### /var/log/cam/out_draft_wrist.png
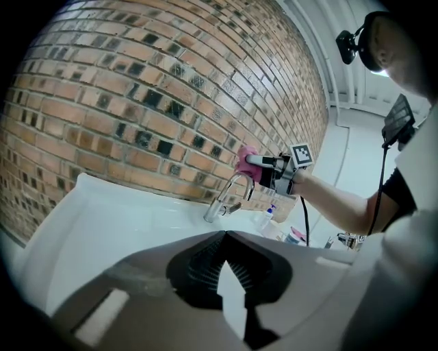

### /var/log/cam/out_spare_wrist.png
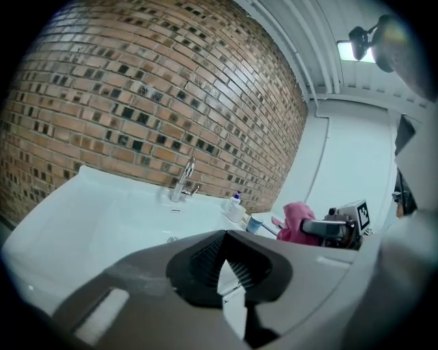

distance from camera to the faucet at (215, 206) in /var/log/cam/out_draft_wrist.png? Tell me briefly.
Its depth is about 40.4 cm.
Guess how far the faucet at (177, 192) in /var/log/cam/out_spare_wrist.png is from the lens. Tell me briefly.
49.5 cm or so.
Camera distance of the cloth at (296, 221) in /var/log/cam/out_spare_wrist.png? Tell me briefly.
It's roughly 16.5 cm from the lens.
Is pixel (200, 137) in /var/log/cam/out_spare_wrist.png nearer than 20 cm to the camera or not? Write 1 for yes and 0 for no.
0
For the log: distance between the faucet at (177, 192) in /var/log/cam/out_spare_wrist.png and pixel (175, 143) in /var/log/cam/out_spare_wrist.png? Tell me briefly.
Approximately 24.9 cm.
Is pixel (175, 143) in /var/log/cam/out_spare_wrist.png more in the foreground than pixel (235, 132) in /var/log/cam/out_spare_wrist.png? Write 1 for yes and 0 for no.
1
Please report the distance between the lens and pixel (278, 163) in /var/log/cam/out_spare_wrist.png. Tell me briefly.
Pixel (278, 163) in /var/log/cam/out_spare_wrist.png sits about 102.6 cm away.
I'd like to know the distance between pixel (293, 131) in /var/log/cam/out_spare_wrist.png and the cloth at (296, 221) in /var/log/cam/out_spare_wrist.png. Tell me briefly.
Straight line: 125.6 cm.
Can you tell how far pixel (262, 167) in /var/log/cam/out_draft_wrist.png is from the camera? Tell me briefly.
Pixel (262, 167) in /var/log/cam/out_draft_wrist.png sits about 28.9 cm away.
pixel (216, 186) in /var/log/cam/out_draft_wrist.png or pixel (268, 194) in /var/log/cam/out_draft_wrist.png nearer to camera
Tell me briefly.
Pixel (216, 186) in /var/log/cam/out_draft_wrist.png is closer.
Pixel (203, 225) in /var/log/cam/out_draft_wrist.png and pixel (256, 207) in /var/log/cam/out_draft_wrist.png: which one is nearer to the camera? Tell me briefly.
The closer one is pixel (203, 225) in /var/log/cam/out_draft_wrist.png.
